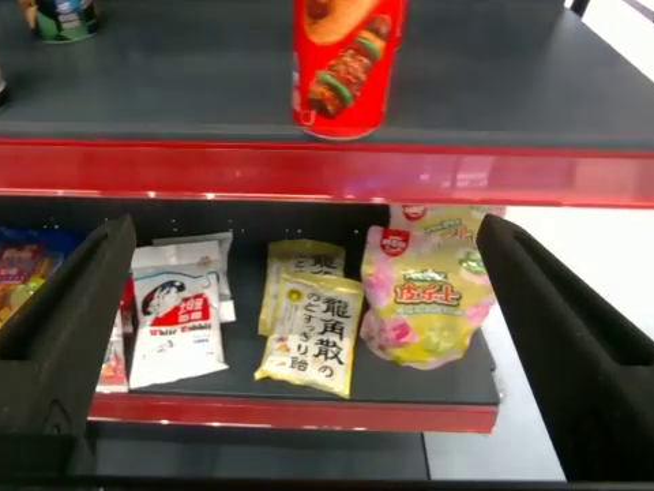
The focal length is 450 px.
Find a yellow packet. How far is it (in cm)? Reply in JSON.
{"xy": [314, 328], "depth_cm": 64.5}
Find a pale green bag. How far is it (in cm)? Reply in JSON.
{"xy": [428, 293], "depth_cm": 55.8}
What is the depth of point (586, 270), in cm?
140.8
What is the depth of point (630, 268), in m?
1.41
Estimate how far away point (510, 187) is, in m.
0.30
